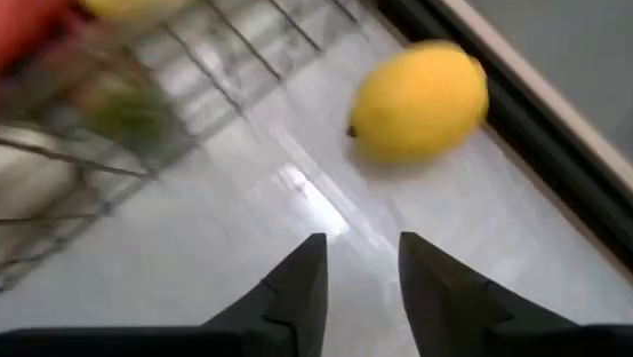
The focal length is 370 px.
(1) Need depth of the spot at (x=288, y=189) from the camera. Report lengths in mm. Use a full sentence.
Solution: The spot at (x=288, y=189) has a depth from the camera of 208 mm.
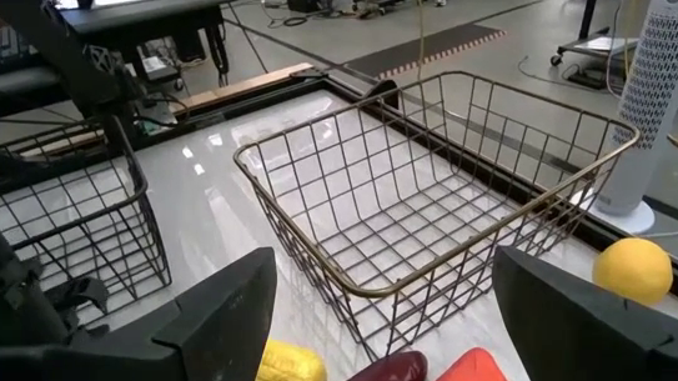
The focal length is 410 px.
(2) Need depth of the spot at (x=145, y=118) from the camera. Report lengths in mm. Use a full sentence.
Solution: The spot at (x=145, y=118) has a depth from the camera of 716 mm.
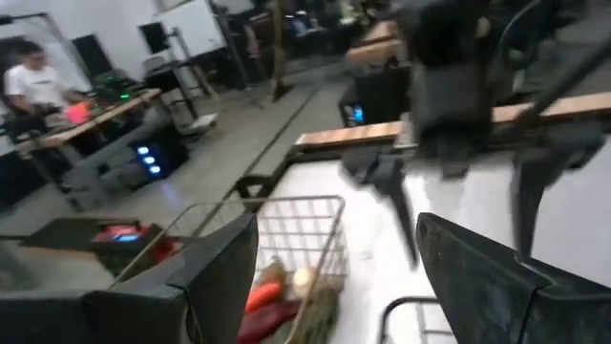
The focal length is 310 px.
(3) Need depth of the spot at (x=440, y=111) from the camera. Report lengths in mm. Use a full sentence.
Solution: The spot at (x=440, y=111) has a depth from the camera of 238 mm.
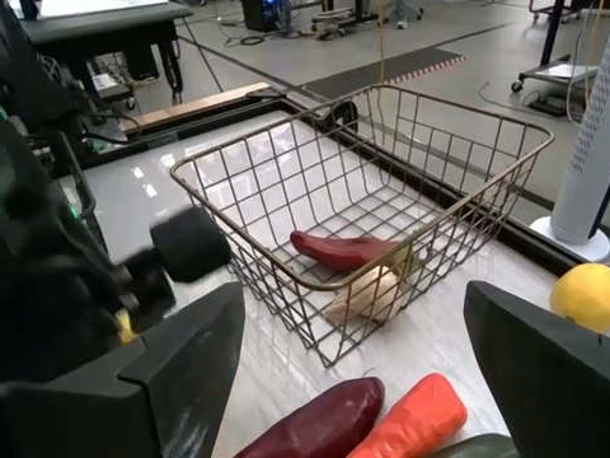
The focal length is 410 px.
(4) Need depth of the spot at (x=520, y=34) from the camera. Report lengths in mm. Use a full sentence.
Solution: The spot at (x=520, y=34) has a depth from the camera of 4235 mm.
